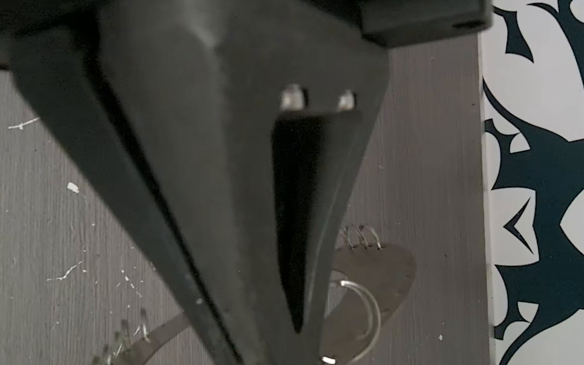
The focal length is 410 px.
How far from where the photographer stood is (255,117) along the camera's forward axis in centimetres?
6.3

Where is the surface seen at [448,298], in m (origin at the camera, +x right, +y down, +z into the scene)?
(0.245, 0.170, 0.604)

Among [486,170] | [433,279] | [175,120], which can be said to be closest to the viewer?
[175,120]

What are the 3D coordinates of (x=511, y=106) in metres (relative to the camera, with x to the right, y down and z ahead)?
(0.376, -0.121, 0.659)

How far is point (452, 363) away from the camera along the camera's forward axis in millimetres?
594

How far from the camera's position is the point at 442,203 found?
0.621 meters

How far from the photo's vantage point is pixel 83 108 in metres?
0.070

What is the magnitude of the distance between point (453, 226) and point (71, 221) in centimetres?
51.2

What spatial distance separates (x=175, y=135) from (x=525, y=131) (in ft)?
2.300

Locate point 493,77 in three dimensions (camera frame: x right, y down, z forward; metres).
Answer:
(0.361, -0.174, 0.695)

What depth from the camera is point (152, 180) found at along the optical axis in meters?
0.072

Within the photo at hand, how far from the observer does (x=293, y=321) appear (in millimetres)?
96

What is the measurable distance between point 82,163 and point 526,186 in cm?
69.0

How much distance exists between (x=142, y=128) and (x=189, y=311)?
0.118ft

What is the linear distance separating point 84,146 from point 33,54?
0.015 metres

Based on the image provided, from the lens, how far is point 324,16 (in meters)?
0.074

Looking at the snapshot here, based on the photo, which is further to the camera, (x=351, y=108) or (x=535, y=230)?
(x=535, y=230)

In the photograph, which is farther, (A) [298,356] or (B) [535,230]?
(B) [535,230]

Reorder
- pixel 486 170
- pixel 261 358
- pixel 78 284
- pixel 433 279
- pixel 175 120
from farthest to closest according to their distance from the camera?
pixel 486 170 → pixel 433 279 → pixel 78 284 → pixel 261 358 → pixel 175 120

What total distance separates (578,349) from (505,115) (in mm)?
365

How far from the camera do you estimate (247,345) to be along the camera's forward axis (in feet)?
0.270

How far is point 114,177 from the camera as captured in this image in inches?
2.91
